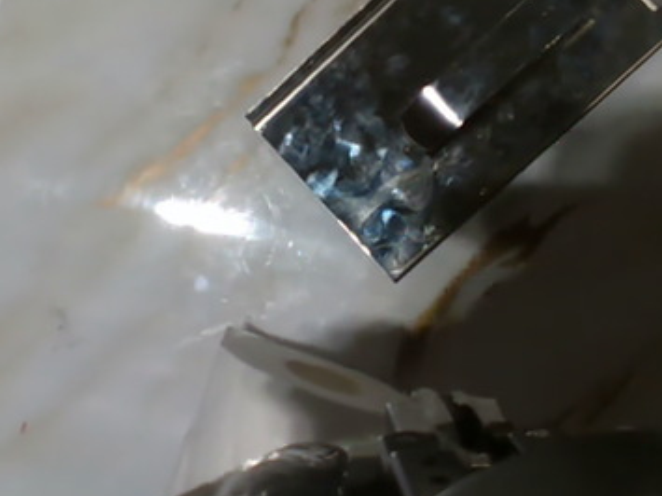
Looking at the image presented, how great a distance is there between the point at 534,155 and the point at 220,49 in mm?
148

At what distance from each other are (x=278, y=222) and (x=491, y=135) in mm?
102

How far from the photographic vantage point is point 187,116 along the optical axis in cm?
37.9

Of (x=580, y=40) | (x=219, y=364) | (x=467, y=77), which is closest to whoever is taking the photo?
(x=467, y=77)

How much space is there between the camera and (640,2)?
1.218ft

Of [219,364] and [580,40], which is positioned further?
[580,40]

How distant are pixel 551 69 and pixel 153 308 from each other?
20.6 centimetres

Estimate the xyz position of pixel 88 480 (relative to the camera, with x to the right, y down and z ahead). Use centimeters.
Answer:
(-11.1, 10.6, 38.4)

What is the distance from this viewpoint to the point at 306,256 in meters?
0.38

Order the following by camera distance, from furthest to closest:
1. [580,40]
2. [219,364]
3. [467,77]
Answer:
1. [580,40]
2. [219,364]
3. [467,77]

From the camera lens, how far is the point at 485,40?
0.974 ft

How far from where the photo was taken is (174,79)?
37.9 cm

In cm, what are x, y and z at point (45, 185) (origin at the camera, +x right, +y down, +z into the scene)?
(-13.0, -2.8, 37.9)

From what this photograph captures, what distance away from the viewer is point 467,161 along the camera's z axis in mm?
375

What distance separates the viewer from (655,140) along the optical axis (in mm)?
383

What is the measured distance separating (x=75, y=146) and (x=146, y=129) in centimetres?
3.3

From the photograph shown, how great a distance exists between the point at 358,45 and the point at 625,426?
0.21 metres

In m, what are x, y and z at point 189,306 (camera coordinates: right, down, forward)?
(-0.064, 0.027, 0.382)

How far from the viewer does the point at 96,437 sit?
383mm

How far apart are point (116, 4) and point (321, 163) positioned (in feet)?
0.39

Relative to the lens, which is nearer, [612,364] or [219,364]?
[219,364]

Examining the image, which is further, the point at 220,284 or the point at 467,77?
the point at 220,284

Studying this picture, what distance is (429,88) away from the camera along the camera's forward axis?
0.970 ft
